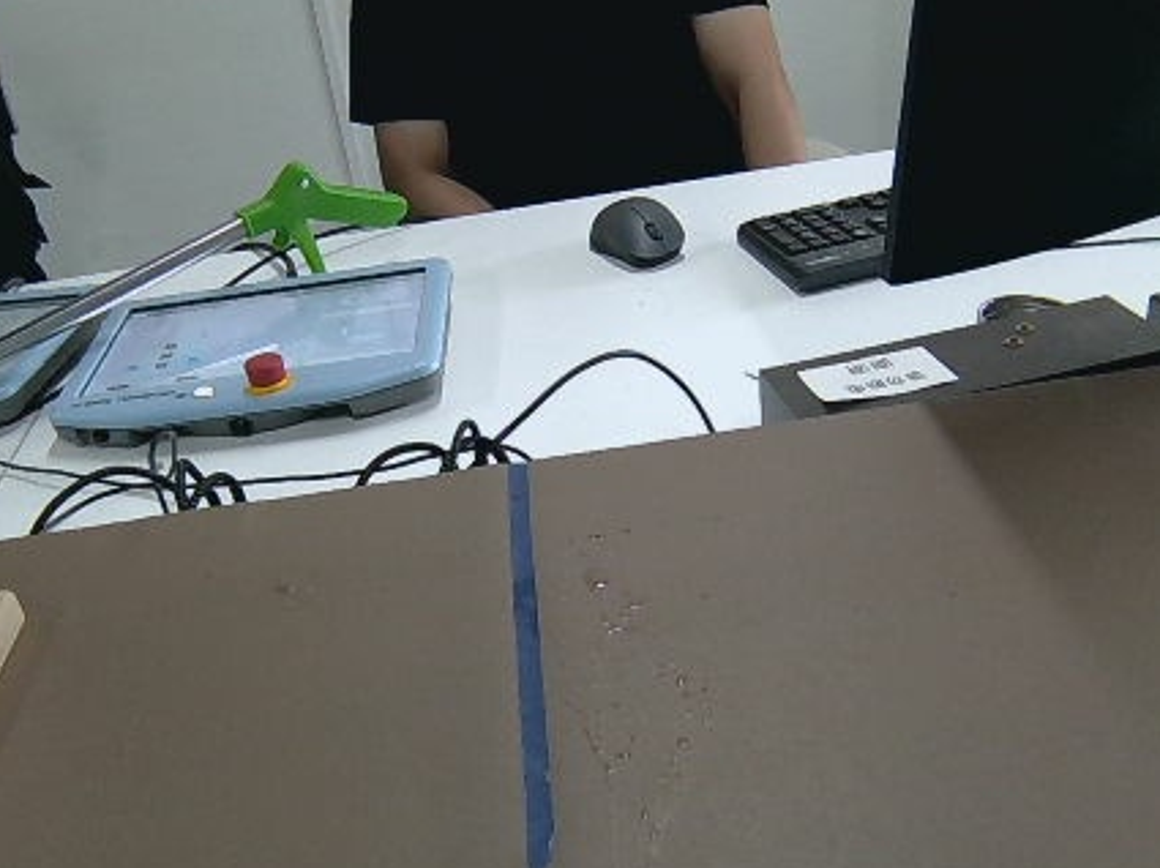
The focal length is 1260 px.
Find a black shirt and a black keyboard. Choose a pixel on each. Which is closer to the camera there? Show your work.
Black shirt: pixel (528, 34), depth ≈ 145.4 cm
Black keyboard: pixel (825, 244), depth ≈ 104.1 cm
Comparison: 104.1 < 145.4
Answer: black keyboard
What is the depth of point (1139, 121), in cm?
66.5
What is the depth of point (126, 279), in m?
1.020
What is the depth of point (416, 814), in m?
0.449
